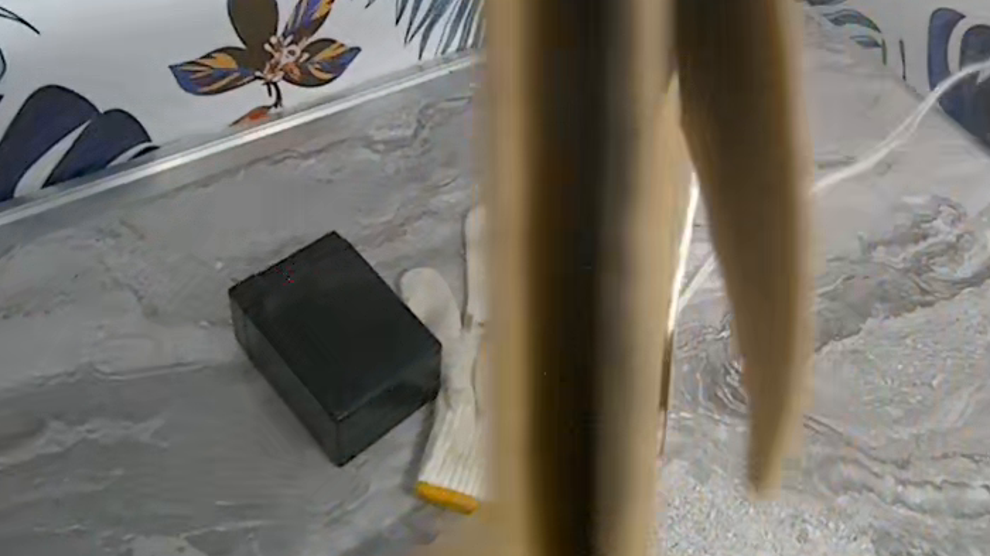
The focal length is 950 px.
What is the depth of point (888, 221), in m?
0.70
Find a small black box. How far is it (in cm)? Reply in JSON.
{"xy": [344, 350], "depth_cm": 50.5}
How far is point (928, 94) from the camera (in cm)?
88.9
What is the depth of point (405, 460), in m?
0.51
